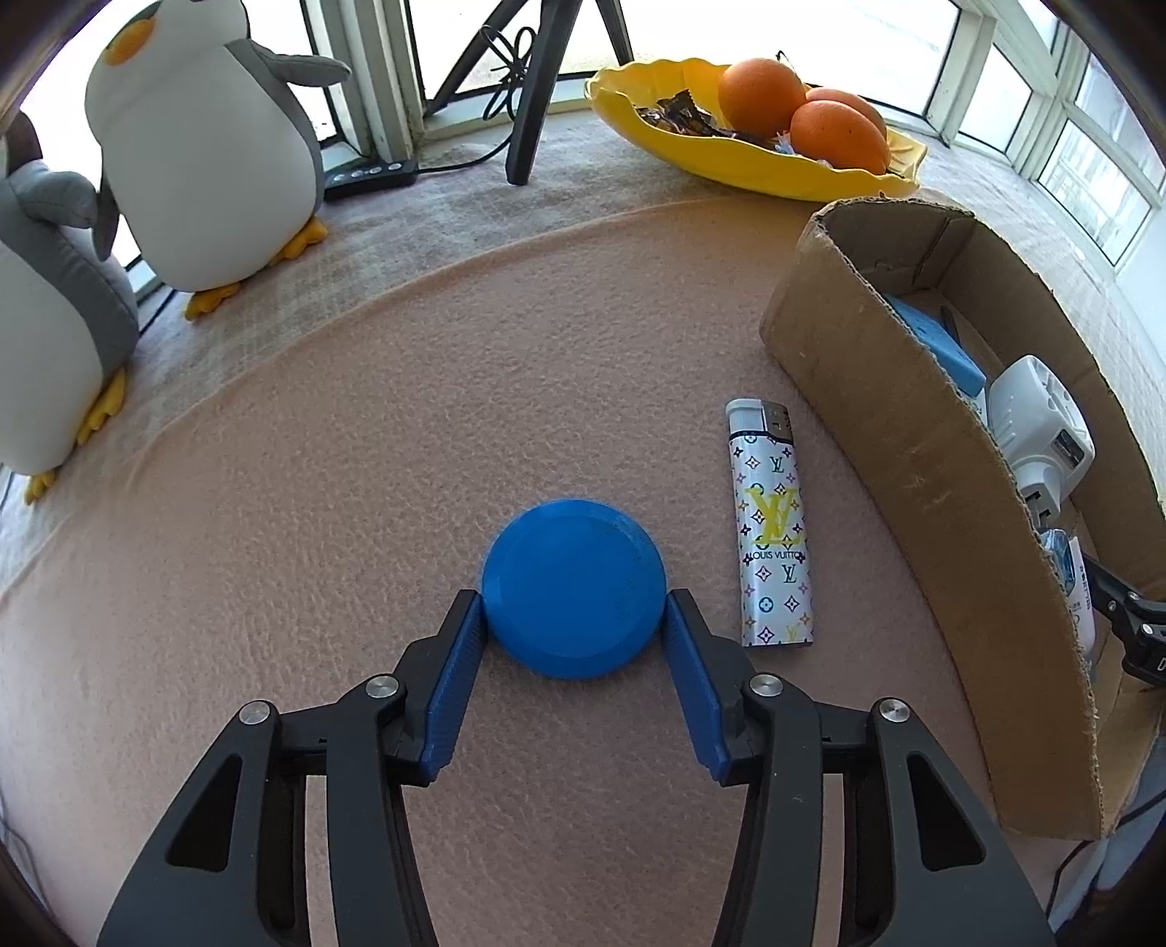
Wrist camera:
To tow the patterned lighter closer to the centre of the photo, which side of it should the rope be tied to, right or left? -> Left
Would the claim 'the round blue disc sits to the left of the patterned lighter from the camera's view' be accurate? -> Yes
